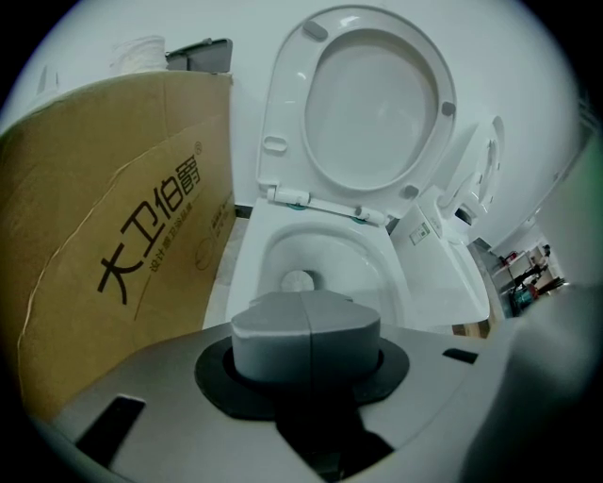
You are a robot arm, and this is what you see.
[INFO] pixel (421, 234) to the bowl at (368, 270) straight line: 40 centimeters.
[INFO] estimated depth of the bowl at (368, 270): 35 centimeters.
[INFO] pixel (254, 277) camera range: 21 centimeters.
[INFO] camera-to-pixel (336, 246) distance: 38 centimeters.
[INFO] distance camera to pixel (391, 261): 30 centimeters.
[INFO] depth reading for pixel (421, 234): 51 centimeters.
